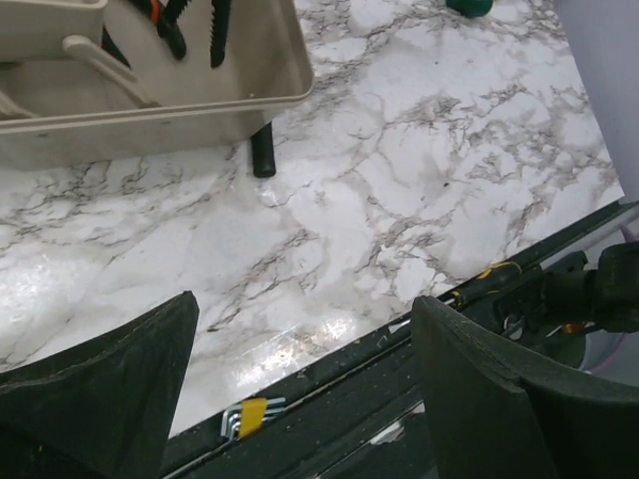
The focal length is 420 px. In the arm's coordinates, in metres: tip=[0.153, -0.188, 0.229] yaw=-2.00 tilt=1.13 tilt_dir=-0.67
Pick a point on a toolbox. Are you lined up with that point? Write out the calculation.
Toolbox: at (90, 122)
Spot straight below the gripper: (195, 323)
Error right in the image ≈ -0.083 m
Error up in the image ≈ 0.106 m
Image right, in the arm's axes = (cos(yaw), sin(yaw)) = (cos(-2.00), sin(-2.00)) = (-0.416, -0.909)
Image up, in the arm's axes = (-sin(yaw), cos(yaw)) = (0.909, -0.416)
Move = error right · image right + error up · image up = -0.083 · (-0.416, -0.909) + 0.106 · (0.909, -0.416) = (0.131, 0.031) m
New position = tip + move = (0.153, -0.188) + (0.131, 0.031) = (0.284, -0.157) m
Length of the move = √(0.131² + 0.031²) = 0.135 m
Lined up (within 0.02 m)? 0.135 ≥ 0.02, so no
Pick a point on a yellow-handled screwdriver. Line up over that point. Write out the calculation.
Yellow-handled screwdriver: at (499, 274)
Spot straight below the gripper: (195, 323)
Error right in the image ≈ 0.346 m
Error up in the image ≈ 0.061 m
Image right, in the arm's axes = (cos(yaw), sin(yaw)) = (cos(-2.00), sin(-2.00)) = (-0.416, -0.909)
Image up, in the arm's axes = (-sin(yaw), cos(yaw)) = (0.909, -0.416)
Move = error right · image right + error up · image up = 0.346 · (-0.416, -0.909) + 0.061 · (0.909, -0.416) = (-0.088, -0.340) m
New position = tip + move = (0.153, -0.188) + (-0.088, -0.340) = (0.065, -0.528) m
Length of the move = √((-0.088)² + (-0.340)²) = 0.351 m
Lined up already (within 0.02 m)? 0.351 ≥ 0.02, so no
